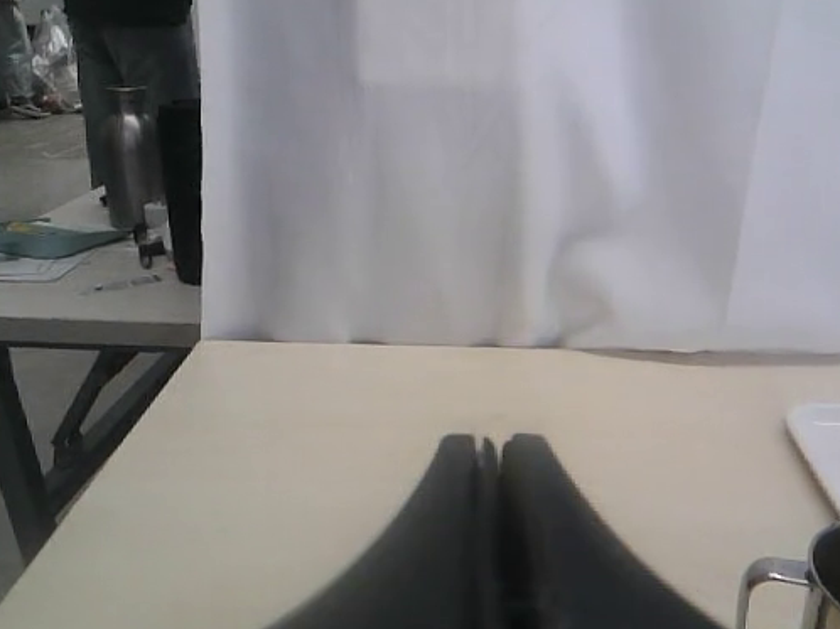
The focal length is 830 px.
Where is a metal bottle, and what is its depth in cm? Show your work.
Position in the image: (134, 176)
Edges: (123, 88), (138, 224)
Apparent span = √((138 - 123)² + (224 - 88)²) = 137 px
Physical span ≈ 16.8 cm
Distance from the camera = focal length · physical span / apparent span = 830 · 16.8 / 137 = 101.8 cm
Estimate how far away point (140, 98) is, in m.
1.040
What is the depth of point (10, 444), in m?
0.894
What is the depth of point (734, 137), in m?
0.637
